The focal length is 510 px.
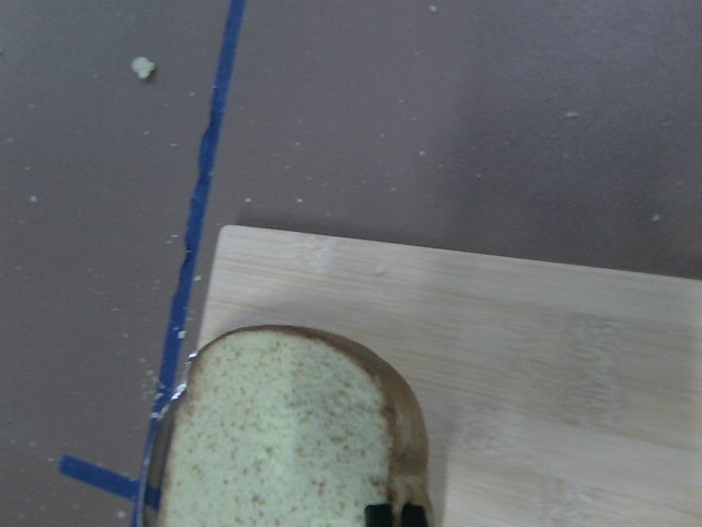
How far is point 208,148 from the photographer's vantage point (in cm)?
26.6

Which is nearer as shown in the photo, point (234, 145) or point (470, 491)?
point (470, 491)

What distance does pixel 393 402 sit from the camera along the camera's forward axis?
15.9 cm

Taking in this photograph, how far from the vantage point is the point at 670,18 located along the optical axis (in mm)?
196

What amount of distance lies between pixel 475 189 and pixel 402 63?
71mm

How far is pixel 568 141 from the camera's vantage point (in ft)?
0.668

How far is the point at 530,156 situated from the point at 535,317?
0.068 metres

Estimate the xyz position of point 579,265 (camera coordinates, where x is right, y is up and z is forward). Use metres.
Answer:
(0.087, -0.001, 0.195)

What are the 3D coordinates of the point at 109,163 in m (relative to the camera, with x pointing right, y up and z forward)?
(-0.139, 0.056, 0.290)

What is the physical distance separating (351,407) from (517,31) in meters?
0.171

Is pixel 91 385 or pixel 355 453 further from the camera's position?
pixel 91 385

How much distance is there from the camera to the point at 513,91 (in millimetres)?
214

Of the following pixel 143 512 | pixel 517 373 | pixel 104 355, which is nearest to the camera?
pixel 517 373

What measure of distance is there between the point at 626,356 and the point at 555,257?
0.045 meters

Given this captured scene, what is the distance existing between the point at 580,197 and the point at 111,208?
24.0 cm

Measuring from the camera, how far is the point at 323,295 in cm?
21.4

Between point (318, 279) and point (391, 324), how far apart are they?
0.123ft

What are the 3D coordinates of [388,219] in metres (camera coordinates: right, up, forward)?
(0.016, 0.019, 0.226)

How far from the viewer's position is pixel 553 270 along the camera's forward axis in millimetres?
184

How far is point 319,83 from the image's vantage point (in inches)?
9.78

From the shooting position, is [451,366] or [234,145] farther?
[234,145]

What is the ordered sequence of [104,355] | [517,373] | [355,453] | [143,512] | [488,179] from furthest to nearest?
[104,355]
[143,512]
[488,179]
[517,373]
[355,453]

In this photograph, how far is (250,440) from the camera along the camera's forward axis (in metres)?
0.179
